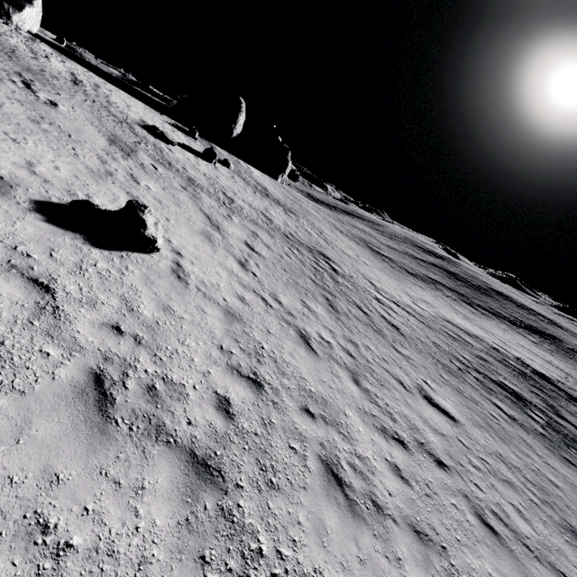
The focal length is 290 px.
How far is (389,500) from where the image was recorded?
5.46m

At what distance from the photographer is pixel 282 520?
4.04 m

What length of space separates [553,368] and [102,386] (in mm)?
34664

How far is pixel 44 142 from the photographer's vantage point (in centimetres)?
936

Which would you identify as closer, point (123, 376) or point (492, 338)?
point (123, 376)

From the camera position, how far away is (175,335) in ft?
19.1

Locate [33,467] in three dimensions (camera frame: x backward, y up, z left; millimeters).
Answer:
(-3004, -1863, 2652)

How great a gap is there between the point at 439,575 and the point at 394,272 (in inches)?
1213

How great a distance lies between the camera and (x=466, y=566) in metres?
5.14

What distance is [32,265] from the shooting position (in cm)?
512

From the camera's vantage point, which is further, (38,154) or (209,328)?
(38,154)

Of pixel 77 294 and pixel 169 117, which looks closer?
pixel 77 294

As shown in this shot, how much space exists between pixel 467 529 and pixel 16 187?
12.4m

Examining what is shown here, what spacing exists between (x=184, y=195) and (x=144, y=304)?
9.62 m

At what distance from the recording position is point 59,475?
3.07 m

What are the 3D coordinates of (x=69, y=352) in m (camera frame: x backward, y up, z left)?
(-4.23, -0.93, 3.21)

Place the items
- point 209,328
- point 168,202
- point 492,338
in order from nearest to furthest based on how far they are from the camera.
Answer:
point 209,328 < point 168,202 < point 492,338

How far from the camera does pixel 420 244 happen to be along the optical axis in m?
74.1

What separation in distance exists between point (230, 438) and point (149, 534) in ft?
5.38

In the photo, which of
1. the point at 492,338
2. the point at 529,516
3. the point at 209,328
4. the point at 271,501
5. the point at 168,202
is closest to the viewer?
the point at 271,501

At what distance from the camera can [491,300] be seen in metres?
45.1

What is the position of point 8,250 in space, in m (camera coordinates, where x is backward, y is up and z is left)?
(-5.07, 0.67, 4.92)

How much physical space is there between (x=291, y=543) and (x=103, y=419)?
2.99m
